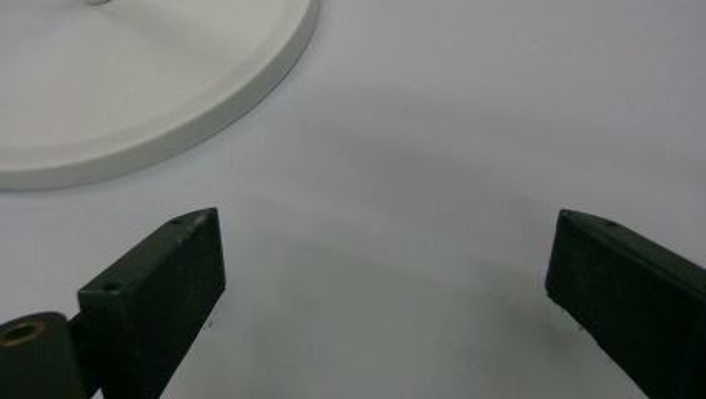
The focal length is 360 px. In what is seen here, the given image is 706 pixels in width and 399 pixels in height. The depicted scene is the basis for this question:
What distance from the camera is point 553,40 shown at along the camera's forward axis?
0.507 ft

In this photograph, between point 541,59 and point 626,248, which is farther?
point 541,59

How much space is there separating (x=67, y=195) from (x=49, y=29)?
86mm

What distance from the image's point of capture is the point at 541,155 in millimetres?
128

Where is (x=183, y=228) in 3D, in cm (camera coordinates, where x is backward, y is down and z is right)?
(-7.5, 0.6, -3.5)

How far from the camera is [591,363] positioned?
0.319 ft

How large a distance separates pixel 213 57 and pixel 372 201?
0.09 meters

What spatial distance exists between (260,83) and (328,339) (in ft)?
0.32

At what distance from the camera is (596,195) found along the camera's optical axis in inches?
4.72

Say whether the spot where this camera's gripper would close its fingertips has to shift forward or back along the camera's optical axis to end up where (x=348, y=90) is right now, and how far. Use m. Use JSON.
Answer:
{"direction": "forward", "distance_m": 0.033}

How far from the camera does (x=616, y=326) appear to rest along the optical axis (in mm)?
69

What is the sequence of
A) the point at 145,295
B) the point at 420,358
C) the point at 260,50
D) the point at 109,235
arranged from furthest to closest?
the point at 260,50 → the point at 109,235 → the point at 420,358 → the point at 145,295

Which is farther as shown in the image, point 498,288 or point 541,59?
point 541,59

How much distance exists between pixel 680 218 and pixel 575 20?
9.7 cm

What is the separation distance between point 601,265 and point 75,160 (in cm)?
15.7

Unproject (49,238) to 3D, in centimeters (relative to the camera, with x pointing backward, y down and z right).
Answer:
(-12.2, 1.3, -10.3)

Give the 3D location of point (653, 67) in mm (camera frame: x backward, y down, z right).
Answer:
(-146, -54, 122)

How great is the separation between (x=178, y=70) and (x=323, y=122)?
0.205 feet

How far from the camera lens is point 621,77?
144 mm

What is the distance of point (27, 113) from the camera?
13.6 cm

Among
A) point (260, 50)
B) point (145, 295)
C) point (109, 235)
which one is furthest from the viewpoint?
point (260, 50)

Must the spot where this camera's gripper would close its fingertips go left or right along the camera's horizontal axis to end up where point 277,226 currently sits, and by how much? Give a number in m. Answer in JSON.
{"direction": "left", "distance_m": 0.034}

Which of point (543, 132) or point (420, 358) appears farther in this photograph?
point (543, 132)

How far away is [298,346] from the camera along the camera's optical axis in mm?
102

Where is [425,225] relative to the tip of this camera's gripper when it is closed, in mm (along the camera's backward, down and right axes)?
(-5, 2, 15)

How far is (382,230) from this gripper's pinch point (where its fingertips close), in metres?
0.006

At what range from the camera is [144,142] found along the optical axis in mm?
128
